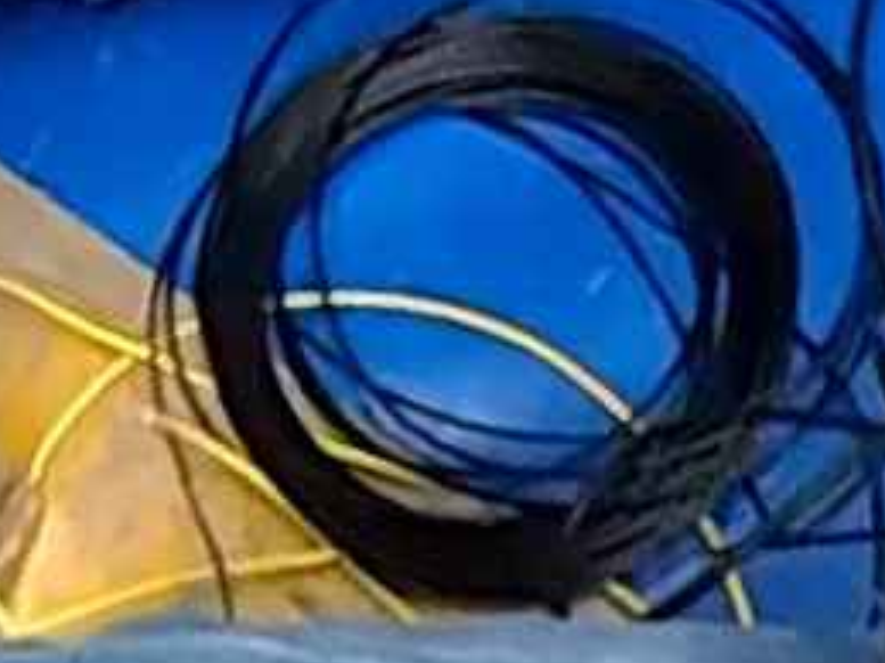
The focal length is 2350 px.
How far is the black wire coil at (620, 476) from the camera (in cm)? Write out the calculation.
Opposite edges: (187, 298), (799, 298)
Actual size ≈ 20.9 cm
Apparent size = 799 - 187 = 612 px
Distance from the camera = focal length · actual size / apparent size = 2350 · 20.9 / 612 = 80.3 cm
